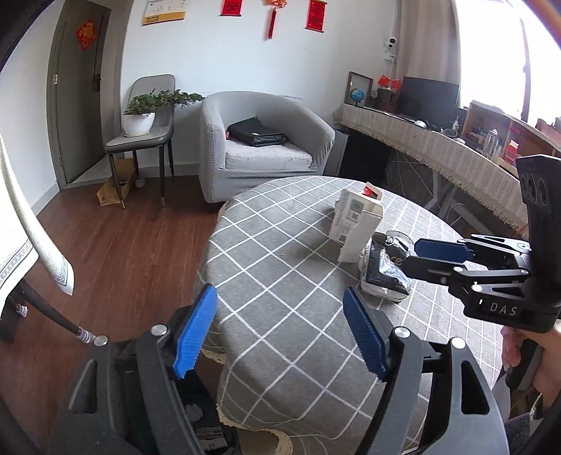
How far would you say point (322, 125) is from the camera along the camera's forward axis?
41.93 inches

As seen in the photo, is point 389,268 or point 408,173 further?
point 408,173

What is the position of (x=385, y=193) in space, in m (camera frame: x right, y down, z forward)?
(0.248, -0.091, 0.451)

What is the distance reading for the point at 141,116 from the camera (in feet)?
2.99

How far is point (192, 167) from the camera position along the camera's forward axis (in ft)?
4.98

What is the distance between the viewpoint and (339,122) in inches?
61.37

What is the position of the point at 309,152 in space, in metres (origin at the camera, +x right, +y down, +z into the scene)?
(0.172, -0.455, 1.169)

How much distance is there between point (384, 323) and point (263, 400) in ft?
0.36

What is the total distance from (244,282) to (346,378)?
127 millimetres

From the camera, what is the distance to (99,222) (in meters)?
0.97

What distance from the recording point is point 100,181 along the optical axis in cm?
140.8

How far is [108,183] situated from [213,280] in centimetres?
154.8

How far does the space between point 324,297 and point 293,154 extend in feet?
3.35

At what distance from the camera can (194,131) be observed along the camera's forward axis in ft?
4.47

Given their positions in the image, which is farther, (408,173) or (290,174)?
(408,173)

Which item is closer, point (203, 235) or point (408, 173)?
point (203, 235)

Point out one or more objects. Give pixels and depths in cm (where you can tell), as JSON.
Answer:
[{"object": "grey armchair", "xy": [263, 151], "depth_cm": 107.4}, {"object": "trash bin", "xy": [203, 417]}]

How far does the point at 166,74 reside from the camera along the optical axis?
3.402ft
